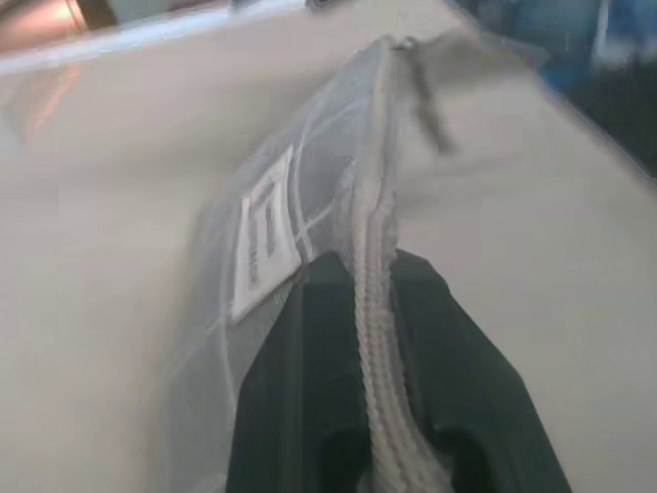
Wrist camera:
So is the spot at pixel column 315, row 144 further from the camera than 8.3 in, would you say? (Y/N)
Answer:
N.
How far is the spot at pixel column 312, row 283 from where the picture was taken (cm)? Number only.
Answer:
7.3
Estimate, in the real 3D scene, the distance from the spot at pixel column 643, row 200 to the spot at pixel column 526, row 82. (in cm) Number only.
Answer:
13.2
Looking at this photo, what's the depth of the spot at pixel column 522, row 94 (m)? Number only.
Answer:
0.314
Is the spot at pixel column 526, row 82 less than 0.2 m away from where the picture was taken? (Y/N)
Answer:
N.
